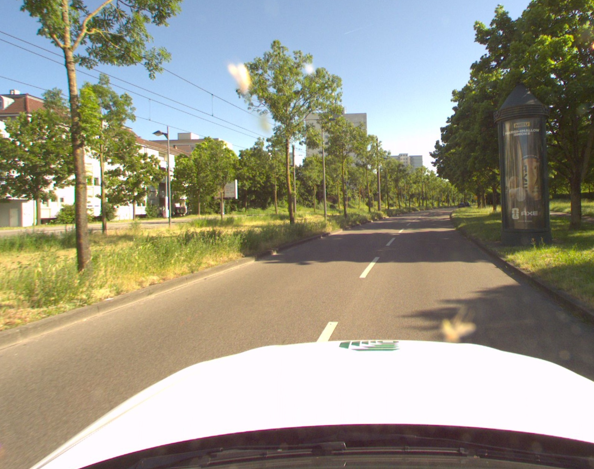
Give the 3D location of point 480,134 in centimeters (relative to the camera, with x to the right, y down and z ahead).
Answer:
(714, -380, 1290)

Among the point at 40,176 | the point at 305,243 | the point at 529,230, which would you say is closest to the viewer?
the point at 529,230

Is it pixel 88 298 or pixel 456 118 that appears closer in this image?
pixel 88 298

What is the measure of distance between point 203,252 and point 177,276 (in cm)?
146

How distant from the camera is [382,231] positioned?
19220 millimetres

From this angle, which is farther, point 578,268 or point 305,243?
point 305,243

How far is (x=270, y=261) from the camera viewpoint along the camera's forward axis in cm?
1044

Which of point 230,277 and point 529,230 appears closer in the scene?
point 230,277

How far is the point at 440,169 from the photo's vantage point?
4266 centimetres

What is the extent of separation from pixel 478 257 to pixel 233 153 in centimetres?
6658

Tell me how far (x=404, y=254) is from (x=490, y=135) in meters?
7.39

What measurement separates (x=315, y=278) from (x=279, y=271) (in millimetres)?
1250

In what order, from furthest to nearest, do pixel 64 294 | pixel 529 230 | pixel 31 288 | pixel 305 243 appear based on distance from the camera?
pixel 305 243
pixel 529 230
pixel 31 288
pixel 64 294

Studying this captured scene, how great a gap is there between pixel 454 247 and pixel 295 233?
623 centimetres

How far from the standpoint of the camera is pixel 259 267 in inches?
371

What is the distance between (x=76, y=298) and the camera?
605cm

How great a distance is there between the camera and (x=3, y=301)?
19.7ft

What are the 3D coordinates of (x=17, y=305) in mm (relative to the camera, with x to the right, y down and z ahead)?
(-3577, 874, 5705)

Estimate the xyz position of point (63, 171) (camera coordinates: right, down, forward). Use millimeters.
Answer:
(-18532, -5277, 33695)

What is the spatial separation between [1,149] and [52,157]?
9.96 feet

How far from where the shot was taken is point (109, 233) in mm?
20079

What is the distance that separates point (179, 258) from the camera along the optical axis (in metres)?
8.29

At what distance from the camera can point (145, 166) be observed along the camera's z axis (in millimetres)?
42349
